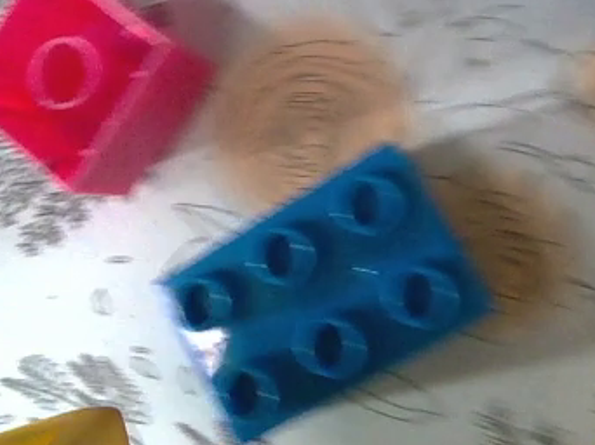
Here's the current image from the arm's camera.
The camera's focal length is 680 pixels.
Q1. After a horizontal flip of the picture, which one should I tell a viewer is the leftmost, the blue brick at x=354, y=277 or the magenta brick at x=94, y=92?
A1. The blue brick

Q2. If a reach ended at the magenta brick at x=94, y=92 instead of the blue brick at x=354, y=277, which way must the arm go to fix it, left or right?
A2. Right

